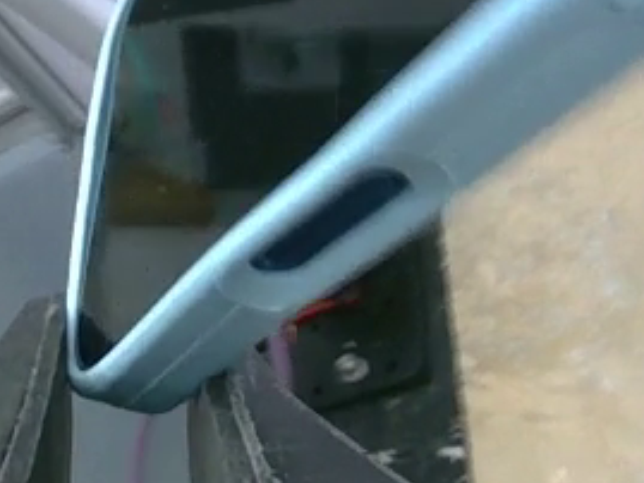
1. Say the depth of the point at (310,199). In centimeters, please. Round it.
Looks like 10 cm.
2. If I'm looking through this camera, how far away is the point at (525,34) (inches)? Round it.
Depth: 3 in.
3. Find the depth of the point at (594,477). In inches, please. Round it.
Depth: 17 in.
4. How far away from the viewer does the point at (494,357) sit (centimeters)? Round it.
About 49 cm from the camera.
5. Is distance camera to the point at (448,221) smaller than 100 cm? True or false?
True.
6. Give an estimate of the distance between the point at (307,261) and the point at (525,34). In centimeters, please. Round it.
It's about 3 cm.
